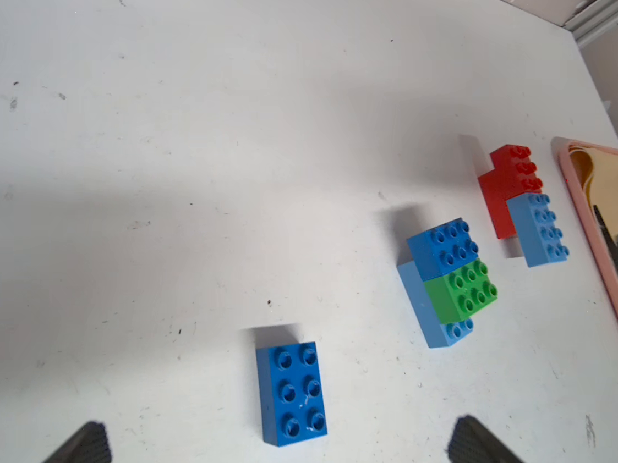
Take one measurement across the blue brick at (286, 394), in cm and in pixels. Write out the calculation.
Actual span ≈ 3.5 cm
Edge pixels: (260, 398), (321, 390)
Apparent span = √((321 − 260)² + (398 − 390)²) = 62 px
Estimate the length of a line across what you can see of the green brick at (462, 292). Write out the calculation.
Actual span ≈ 3.2 cm
Edge pixels: (454, 272), (472, 316)
Apparent span = √((472 − 454)² + (316 − 272)²) = 48 px
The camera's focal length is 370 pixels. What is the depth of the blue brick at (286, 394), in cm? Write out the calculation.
Distance from the camera = focal length × actual span / apparent span = 370 × 3.5 / 62 = 20.9 cm
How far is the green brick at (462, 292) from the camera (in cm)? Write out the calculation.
Distance from the camera = focal length × actual span / apparent span = 370 × 3.2 / 48 = 24.7 cm
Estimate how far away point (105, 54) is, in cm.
24.2
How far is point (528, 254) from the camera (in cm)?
34.5
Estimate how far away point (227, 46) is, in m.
0.291
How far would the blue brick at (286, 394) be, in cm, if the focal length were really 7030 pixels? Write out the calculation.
Distance from the camera = focal length × actual span / apparent span = 7030 × 3.5 / 62 = 396.9 cm
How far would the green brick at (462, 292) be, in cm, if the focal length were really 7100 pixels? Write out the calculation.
Distance from the camera = focal length × actual span / apparent span = 7100 × 3.2 / 48 = 473.3 cm
